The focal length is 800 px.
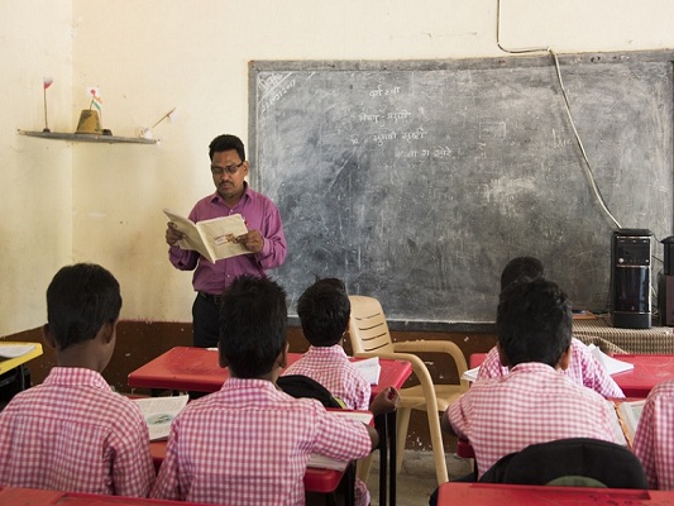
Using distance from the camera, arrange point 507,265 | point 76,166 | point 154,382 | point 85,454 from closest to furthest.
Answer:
point 85,454 → point 154,382 → point 507,265 → point 76,166

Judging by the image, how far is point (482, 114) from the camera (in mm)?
4161

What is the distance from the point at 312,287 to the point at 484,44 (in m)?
2.04

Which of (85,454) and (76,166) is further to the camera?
(76,166)

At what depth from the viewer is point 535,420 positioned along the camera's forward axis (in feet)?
5.47

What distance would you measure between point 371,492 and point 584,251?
5.37 ft

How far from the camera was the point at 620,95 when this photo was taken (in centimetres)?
404

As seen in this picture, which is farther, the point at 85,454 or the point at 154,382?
the point at 154,382

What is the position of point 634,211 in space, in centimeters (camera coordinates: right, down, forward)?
(152, -21, 405)

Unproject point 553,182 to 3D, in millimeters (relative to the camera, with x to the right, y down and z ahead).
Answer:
(1120, -363, 4104)

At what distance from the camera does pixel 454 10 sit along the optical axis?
4.18 m

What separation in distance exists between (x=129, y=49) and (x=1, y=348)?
2115mm

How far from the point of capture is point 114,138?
429 cm

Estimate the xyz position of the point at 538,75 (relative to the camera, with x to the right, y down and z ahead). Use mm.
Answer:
(1039, -918, 4097)

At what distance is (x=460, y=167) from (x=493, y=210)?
0.93 ft

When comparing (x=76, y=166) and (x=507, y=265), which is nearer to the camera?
(x=507, y=265)

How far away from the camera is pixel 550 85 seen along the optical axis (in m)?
4.09

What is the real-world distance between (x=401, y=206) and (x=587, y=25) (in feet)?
4.35

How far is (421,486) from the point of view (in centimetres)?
386

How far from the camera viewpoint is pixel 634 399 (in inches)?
94.7

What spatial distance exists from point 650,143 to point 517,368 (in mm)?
2661

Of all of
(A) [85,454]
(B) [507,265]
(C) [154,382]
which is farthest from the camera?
(B) [507,265]

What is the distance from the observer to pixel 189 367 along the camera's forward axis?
2.95 metres
